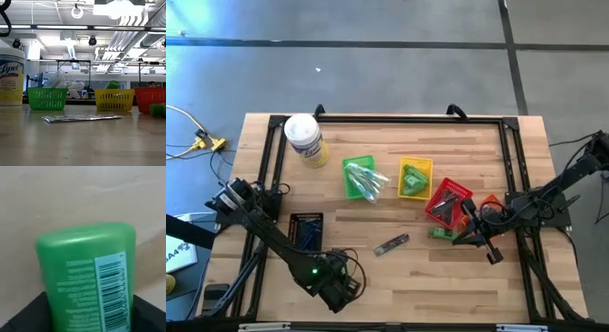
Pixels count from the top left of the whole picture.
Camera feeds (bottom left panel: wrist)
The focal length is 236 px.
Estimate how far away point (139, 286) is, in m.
0.101
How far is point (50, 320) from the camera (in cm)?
8.9
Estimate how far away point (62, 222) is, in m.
0.088
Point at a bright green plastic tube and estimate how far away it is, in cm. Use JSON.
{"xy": [90, 292], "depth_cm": 7.9}
